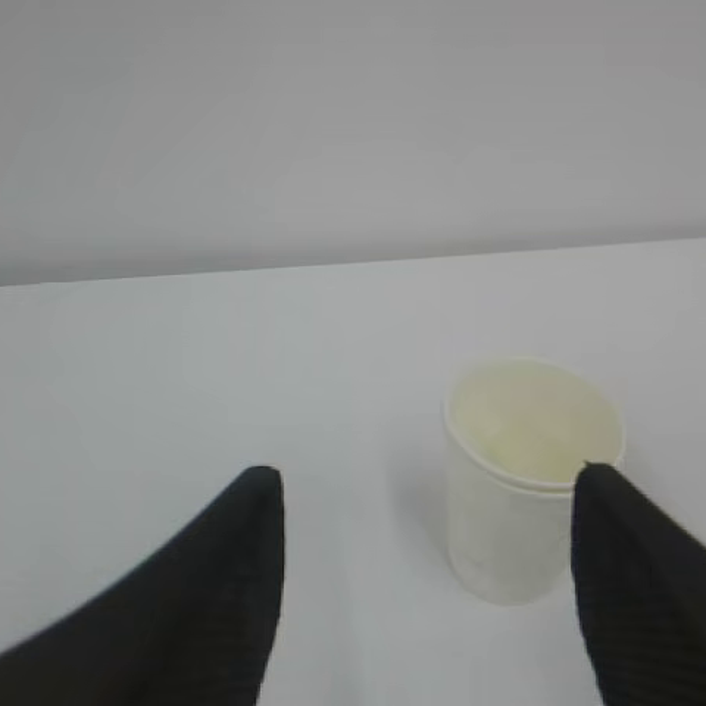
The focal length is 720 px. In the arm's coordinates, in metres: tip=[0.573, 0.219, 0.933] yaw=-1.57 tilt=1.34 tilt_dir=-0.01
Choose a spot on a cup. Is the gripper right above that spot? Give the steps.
Cup: at (525, 419)
Spot straight below the gripper: below the image
Offset right in the image ~ 0.051 m
Offset up in the image ~ 0.148 m
Image right, in the arm's axes = (cos(yaw), sin(yaw)) = (cos(-1.57), sin(-1.57)) = (0.001, -1.000)
Image up, in the arm's axes = (-sin(yaw), cos(yaw)) = (1.000, 0.001)
Move = offset right * image right + offset up * image up = 0.051 * (0.001, -1.000) + 0.148 * (1.000, 0.001) = (0.148, -0.051) m
New position = tip + move = (0.573, 0.219) + (0.148, -0.051) = (0.721, 0.168) m
Length of the move = sqrt(0.148**2 + (-0.051)**2) = 0.157 m
Lined up (within 0.02 m)? 0.157 >= 0.02, so no
